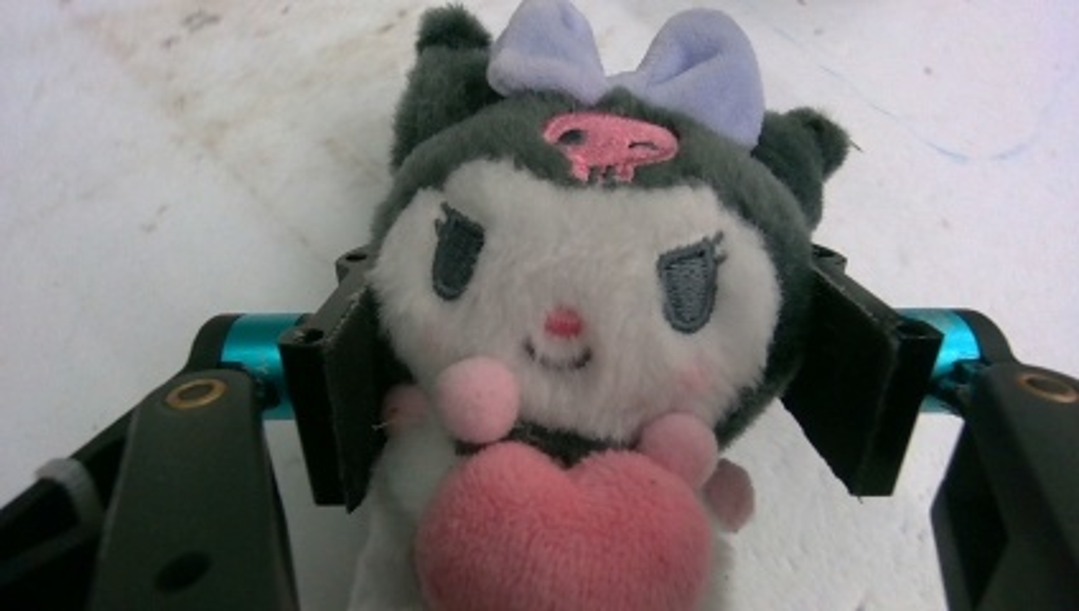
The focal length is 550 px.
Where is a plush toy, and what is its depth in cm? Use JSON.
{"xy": [596, 220], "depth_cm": 7.5}
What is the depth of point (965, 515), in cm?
6.7
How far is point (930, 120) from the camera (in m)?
0.176
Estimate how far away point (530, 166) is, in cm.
7.9
